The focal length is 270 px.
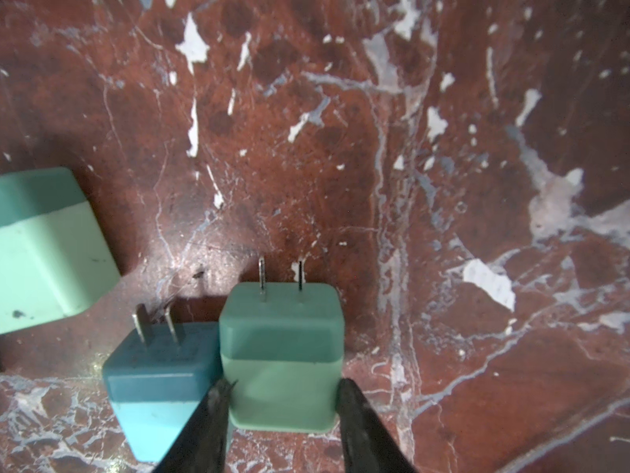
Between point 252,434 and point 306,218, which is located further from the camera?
point 252,434

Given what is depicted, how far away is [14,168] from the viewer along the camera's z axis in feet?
0.284

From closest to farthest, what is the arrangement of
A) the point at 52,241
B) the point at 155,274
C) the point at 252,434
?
the point at 52,241, the point at 155,274, the point at 252,434

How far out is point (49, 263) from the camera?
0.072m

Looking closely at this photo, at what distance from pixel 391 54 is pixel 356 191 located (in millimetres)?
41

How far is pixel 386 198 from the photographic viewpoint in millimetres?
100

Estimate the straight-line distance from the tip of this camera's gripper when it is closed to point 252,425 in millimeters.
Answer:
16

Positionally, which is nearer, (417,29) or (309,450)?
(417,29)

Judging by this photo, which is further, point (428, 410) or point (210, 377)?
point (428, 410)

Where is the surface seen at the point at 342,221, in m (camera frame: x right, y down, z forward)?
(0.009, -0.005, 0.102)

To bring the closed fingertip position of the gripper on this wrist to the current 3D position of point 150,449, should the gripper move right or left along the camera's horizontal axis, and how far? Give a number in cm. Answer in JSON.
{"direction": "left", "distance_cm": 5.1}

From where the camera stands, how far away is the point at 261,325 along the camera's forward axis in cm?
8.4

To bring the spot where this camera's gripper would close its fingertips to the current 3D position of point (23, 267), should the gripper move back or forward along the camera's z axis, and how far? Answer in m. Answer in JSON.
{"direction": "back", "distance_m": 0.022}

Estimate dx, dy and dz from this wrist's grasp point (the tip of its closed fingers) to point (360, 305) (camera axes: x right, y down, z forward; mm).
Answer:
(32, -25, 19)

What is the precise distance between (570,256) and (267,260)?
113 mm

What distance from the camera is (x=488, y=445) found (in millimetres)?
138

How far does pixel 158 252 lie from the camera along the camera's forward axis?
100 mm

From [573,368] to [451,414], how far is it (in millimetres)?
52

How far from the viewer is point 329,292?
99 mm

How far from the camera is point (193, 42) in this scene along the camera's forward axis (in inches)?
3.20

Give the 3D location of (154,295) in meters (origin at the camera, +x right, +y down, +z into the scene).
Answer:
(-0.069, 0.023, 0.105)

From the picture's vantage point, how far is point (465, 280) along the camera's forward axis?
112mm

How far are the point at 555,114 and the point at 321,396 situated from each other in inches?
4.52

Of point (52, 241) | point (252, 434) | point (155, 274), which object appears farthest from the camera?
point (252, 434)

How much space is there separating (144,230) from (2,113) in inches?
2.40

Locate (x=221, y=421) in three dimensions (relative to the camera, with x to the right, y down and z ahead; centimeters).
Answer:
(-2.9, 5.2, 7.7)

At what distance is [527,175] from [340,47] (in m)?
0.075
